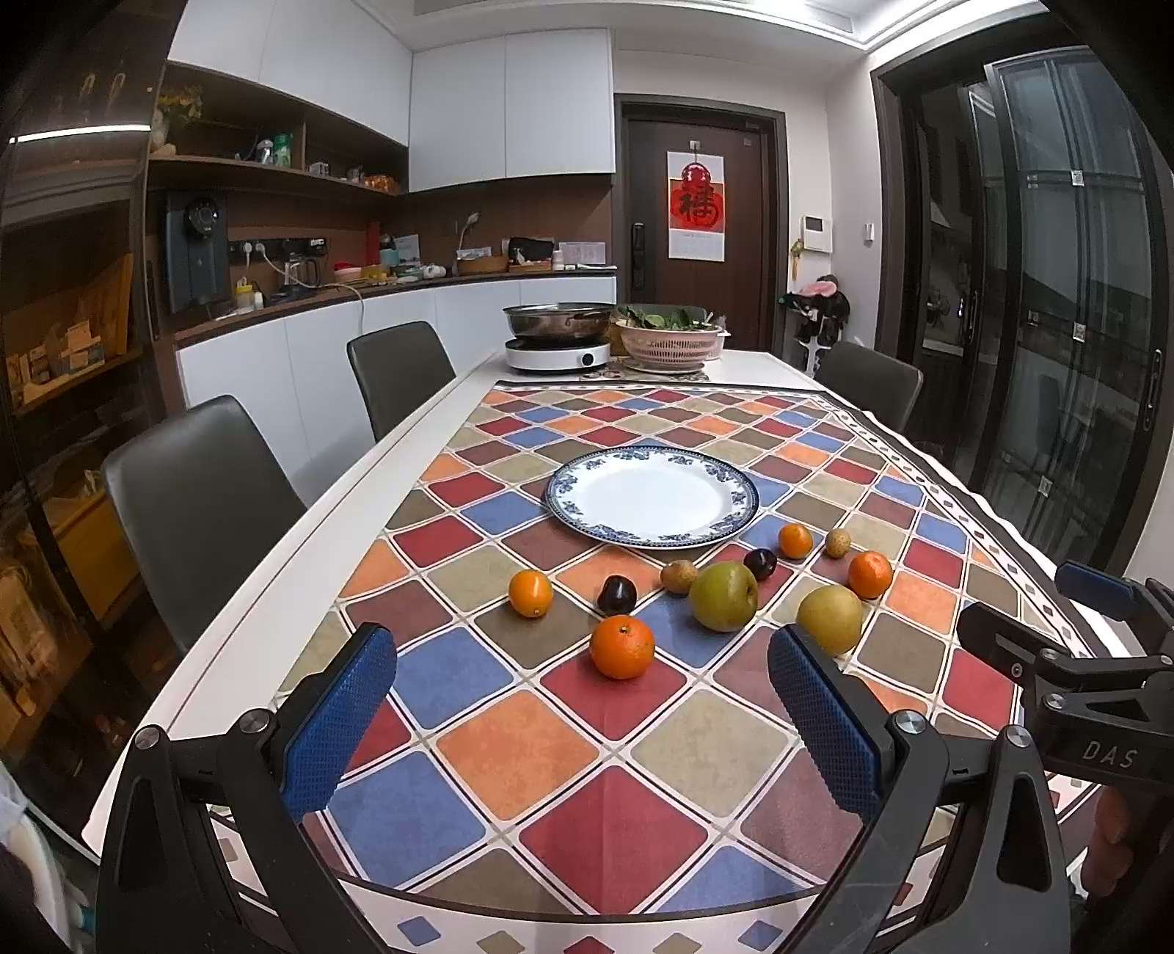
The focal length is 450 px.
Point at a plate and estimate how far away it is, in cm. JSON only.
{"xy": [650, 498], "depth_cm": 45.9}
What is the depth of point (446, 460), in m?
0.561
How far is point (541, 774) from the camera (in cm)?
20.4
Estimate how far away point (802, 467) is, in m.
0.528
